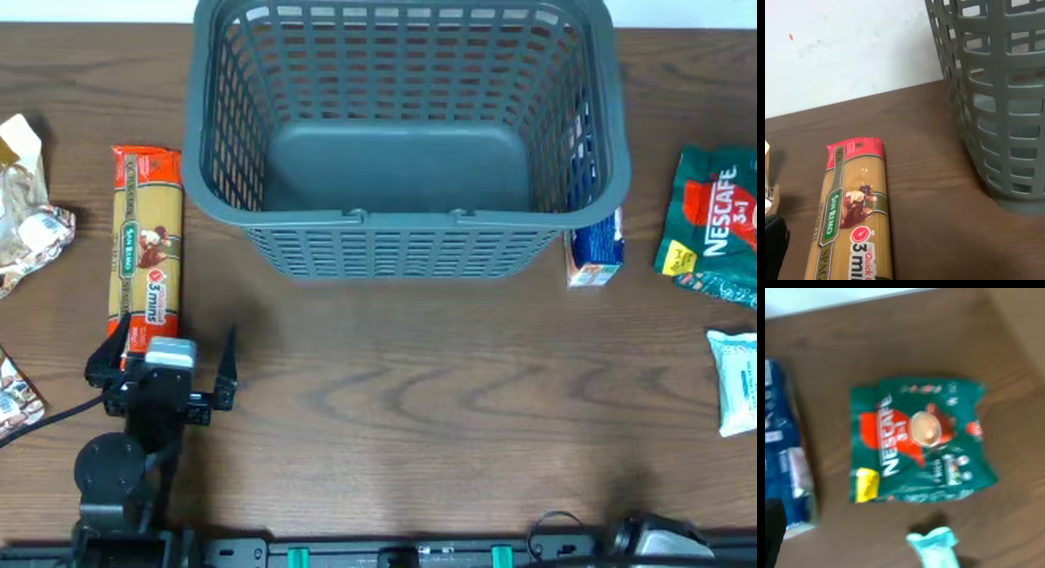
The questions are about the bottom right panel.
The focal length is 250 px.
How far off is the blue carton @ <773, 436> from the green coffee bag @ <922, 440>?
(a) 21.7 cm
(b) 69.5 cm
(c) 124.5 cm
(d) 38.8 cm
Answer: (a)
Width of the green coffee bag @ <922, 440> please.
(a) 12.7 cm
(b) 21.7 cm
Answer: (b)
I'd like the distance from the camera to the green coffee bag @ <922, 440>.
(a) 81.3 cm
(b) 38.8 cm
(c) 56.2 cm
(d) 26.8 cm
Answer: (b)
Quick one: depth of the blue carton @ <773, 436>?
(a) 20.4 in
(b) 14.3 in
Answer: (b)
